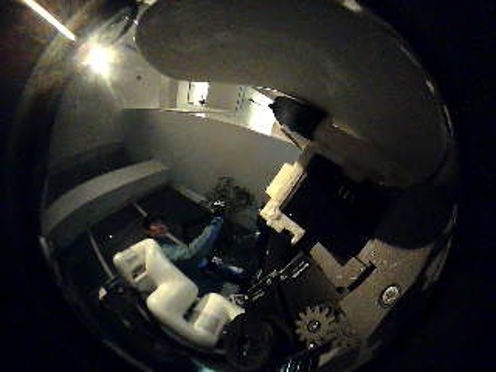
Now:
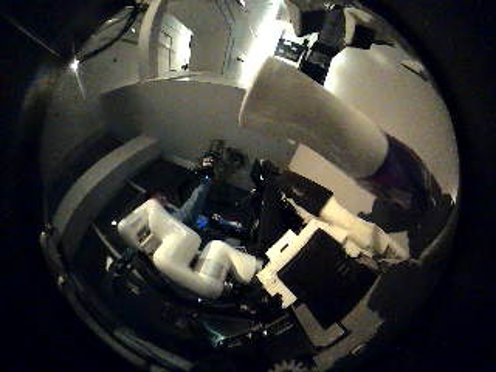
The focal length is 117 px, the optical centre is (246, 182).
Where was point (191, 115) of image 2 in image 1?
[203, 150]
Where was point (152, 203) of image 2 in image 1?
[151, 242]
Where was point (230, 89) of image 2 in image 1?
[240, 129]
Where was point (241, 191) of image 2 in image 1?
[244, 230]
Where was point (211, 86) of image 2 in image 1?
[223, 124]
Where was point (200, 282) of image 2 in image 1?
[194, 335]
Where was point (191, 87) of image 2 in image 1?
[204, 123]
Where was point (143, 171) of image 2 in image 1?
[149, 194]
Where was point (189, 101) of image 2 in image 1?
[203, 136]
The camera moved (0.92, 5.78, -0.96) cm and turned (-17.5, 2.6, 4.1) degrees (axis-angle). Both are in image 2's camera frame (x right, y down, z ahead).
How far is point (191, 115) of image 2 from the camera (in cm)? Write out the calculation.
Match in image 1: (203, 150)
Lens distortion: too large to triangulate
Depth by eye ≈ 179.1 cm
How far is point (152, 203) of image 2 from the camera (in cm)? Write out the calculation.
Match in image 1: (151, 242)
Lens distortion: too large to triangulate
Depth by eye ≈ 32.0 cm
